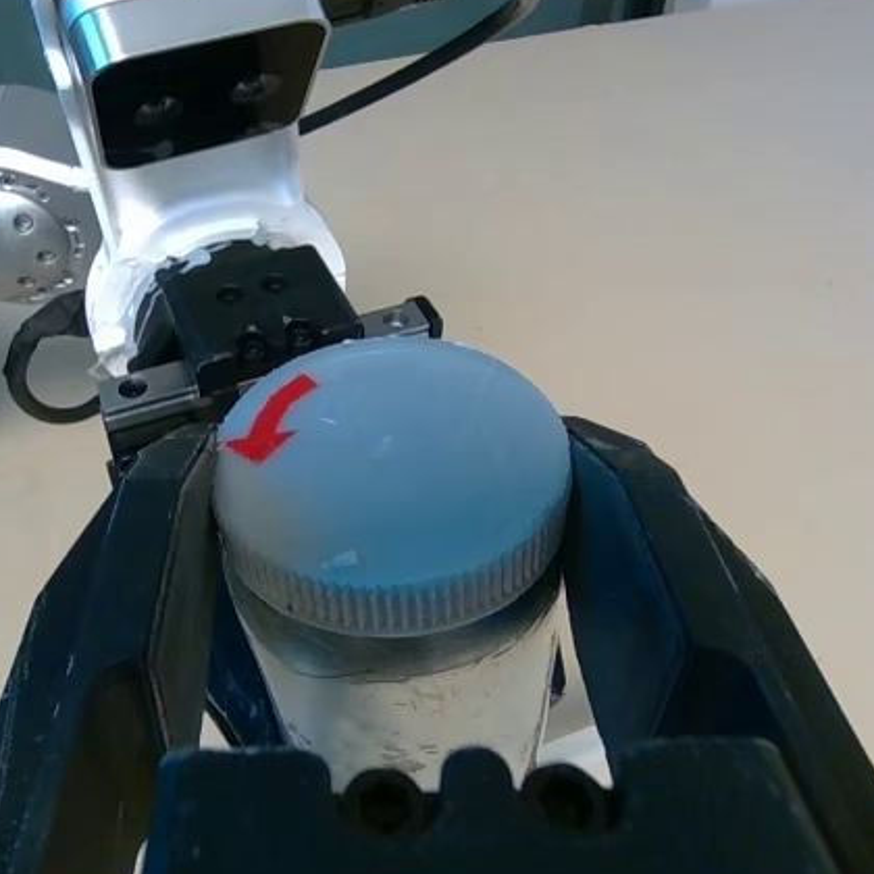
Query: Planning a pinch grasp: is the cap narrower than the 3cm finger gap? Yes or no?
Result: No.
